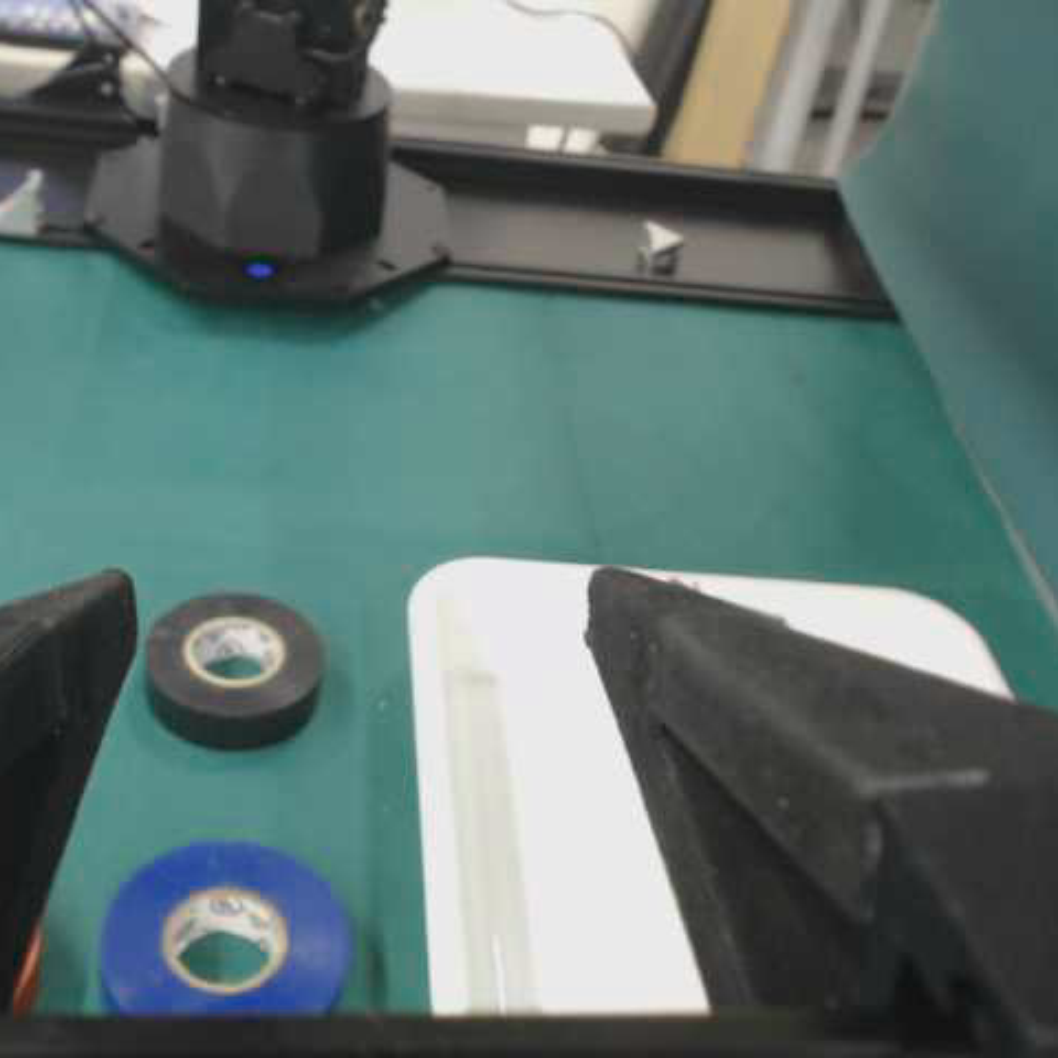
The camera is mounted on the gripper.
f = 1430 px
The real-world width of the black tape roll at (x=232, y=660) is close to 2.4 in.
For the black tape roll at (x=232, y=660) versus the blue roll at (x=247, y=891), the deeper object is the black tape roll.
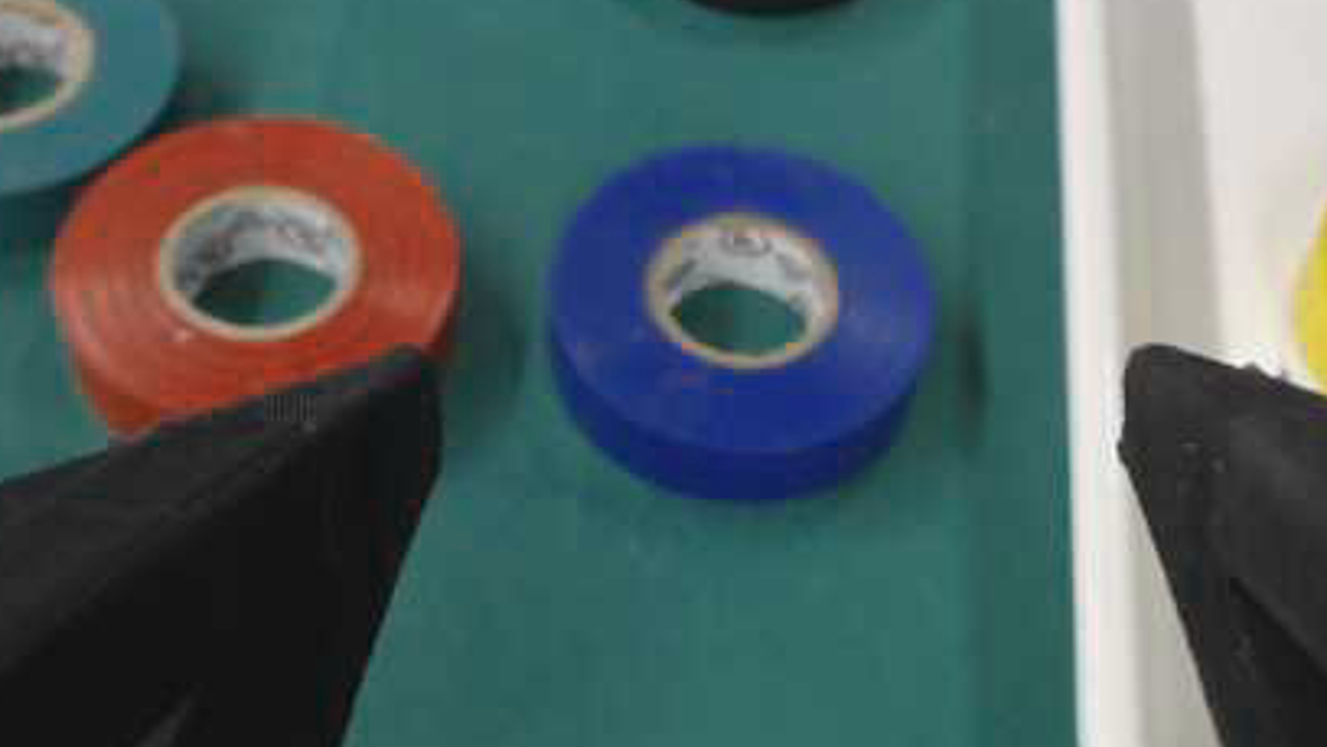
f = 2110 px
The real-world width of the blue roll at (x=712, y=422) is close to 2.8 in.
